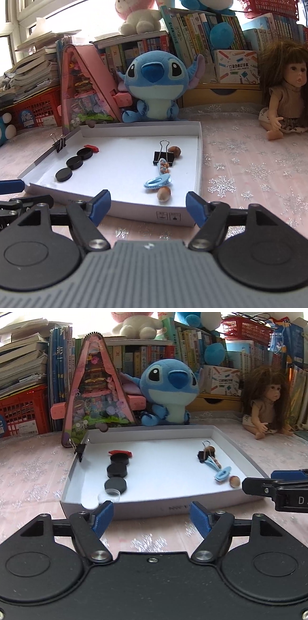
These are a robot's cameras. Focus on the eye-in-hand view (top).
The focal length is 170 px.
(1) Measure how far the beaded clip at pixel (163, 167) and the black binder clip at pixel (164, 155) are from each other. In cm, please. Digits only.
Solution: 3.6
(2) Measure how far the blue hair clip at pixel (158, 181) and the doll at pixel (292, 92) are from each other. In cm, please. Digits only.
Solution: 38.2
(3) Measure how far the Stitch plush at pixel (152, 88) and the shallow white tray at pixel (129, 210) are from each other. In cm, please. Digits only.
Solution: 26.4
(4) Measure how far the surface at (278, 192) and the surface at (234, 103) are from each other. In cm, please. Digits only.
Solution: 30.4
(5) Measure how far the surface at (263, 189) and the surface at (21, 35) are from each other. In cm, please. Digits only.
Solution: 115.5
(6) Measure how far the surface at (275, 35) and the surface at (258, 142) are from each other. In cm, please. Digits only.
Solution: 35.0
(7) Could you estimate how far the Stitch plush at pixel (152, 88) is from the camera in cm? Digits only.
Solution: 36.0
